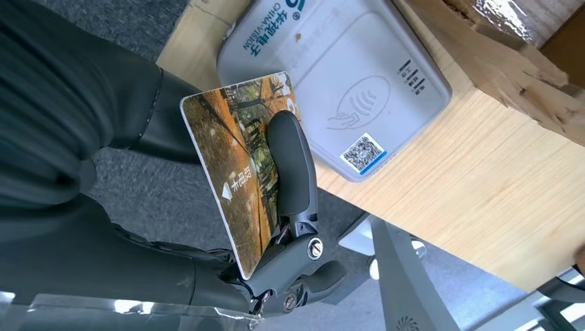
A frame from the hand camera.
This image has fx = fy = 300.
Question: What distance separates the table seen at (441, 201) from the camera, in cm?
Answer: roughly 27.4 cm

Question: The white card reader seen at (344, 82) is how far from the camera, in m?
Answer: roughly 0.152 m

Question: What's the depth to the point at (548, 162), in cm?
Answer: roughly 27.6 cm

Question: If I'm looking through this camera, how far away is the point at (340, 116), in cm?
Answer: roughly 16.3 cm

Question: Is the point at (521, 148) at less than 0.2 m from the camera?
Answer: no

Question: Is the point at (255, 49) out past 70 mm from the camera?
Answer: yes

